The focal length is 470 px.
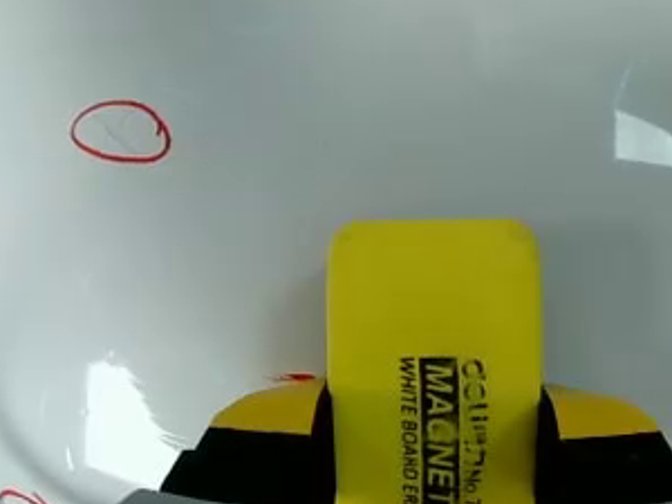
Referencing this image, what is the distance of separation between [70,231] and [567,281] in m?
0.165

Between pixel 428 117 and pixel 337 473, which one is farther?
pixel 428 117

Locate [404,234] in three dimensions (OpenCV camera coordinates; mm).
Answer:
(15, -4, 102)

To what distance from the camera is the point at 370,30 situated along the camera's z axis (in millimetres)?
150

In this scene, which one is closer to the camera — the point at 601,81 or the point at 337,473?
the point at 337,473

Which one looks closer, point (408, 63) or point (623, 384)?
point (623, 384)

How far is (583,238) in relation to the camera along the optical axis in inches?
5.12

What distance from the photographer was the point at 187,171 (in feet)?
0.484

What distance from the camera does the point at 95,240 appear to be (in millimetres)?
147

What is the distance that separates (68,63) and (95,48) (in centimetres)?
1.4

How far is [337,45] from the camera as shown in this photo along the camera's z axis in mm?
150

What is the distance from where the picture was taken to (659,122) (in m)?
0.133

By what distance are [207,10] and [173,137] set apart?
53 mm

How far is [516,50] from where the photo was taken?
14.3 centimetres

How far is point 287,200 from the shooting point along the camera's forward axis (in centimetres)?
14.2

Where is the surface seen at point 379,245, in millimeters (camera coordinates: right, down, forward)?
(9, -1, 102)

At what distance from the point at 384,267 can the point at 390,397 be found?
0.028m
